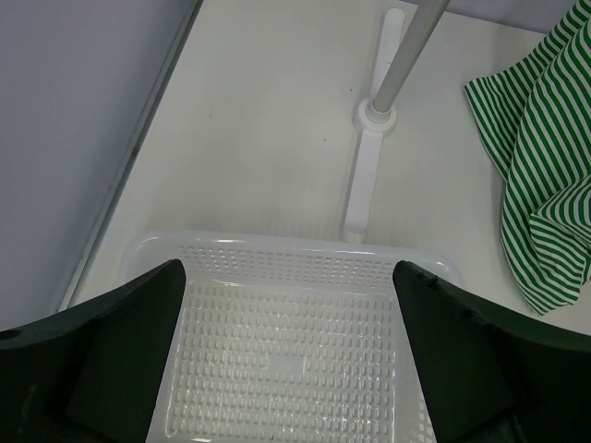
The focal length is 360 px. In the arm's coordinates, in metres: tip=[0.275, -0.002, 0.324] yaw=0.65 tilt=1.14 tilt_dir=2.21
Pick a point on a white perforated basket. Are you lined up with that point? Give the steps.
White perforated basket: pixel (286, 245)
Going straight down, the gripper lands at: (288, 308)
Gap right in the picture: about -0.004 m
Gap up in the picture: about 0.058 m
Picture right, in the arm's axes = (cos(yaw), sin(yaw)) = (cos(0.65), sin(0.65)) = (0.796, 0.605)
Picture up, in the arm's axes = (-sin(yaw), cos(yaw)) = (-0.605, 0.796)
Move = gap right * picture right + gap up * picture up = -0.004 * (0.796, 0.605) + 0.058 * (-0.605, 0.796) = (-0.038, 0.044) m
New position = tip + move = (0.275, -0.002) + (-0.038, 0.044) = (0.237, 0.042) m
Distance to move = sqrt((-0.038)^2 + 0.044^2) = 0.058 m
Lined up (within 0.02 m)? 0.058 >= 0.02, so no
